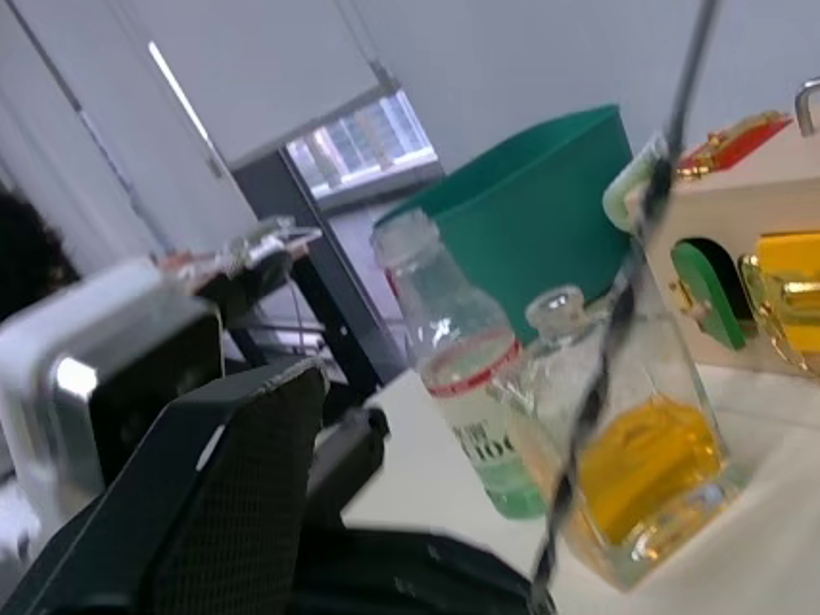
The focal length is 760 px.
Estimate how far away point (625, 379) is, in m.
0.361
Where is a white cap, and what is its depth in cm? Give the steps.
Position in the image: (411, 231)
Edge pixels: (374, 254), (430, 220)
Apparent size = √((430 - 374)² + (254 - 220)²) = 66 px
True size ≈ 3.6 cm
Distance from the camera = focal length · true size / apparent size = 760 · 3.6 / 66 = 41.5 cm
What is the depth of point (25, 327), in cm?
16.5
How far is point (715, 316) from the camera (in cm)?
47.1
